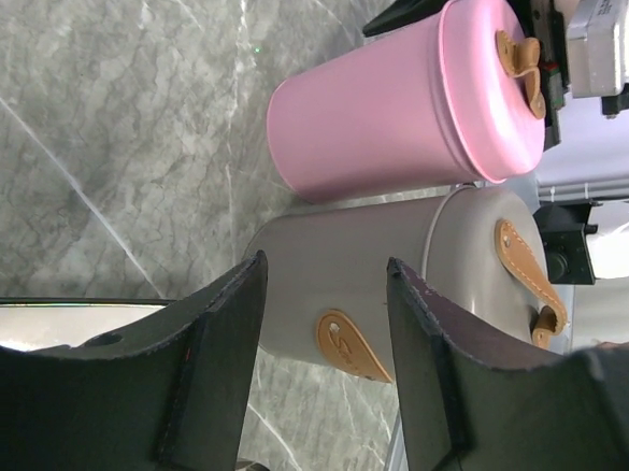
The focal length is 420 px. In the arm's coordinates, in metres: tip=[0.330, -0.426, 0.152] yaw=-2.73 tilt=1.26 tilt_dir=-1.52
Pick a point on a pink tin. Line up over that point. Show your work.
Pink tin: at (416, 110)
Going straight down, the gripper lands at: (157, 278)
Gap right in the image ~ 0.074 m
Gap up in the image ~ 0.090 m
Image right, in the arm's axes = (cos(yaw), sin(yaw)) = (cos(-2.73), sin(-2.73)) = (-0.916, -0.400)
Image up, in the arm's axes = (-sin(yaw), cos(yaw)) = (0.400, -0.916)
Move = gap right * image right + gap up * image up = 0.074 * (-0.916, -0.400) + 0.090 * (0.400, -0.916) = (-0.032, -0.112) m
Target = tip + move = (0.330, -0.426) + (-0.032, -0.112) = (0.298, -0.538) m
Distance to move = sqrt((-0.032)**2 + (-0.112)**2) = 0.116 m
Lined up to begin with (within 0.02 m)? 0.116 >= 0.02, so no
